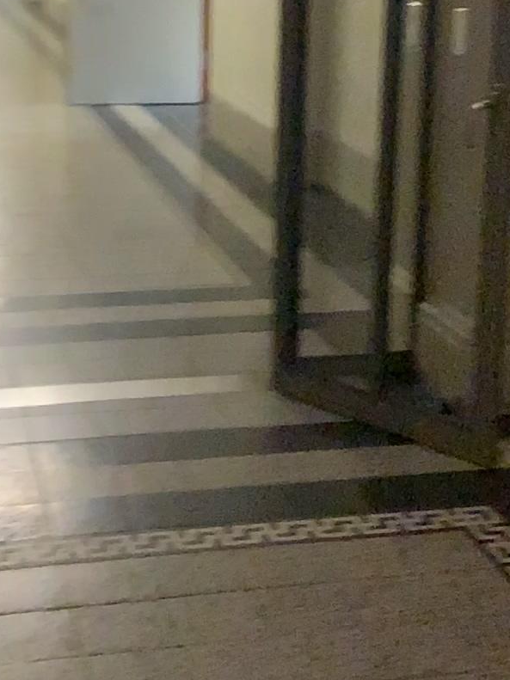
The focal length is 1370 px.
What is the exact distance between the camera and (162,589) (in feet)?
10.5

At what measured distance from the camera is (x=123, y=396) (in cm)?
434

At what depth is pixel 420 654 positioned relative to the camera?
2.99m

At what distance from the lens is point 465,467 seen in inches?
154

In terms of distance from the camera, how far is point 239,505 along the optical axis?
3626mm

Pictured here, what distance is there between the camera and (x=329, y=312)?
445cm

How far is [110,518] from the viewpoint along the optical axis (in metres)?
3.53

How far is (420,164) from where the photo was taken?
4.45 metres

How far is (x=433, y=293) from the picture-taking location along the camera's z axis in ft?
14.7
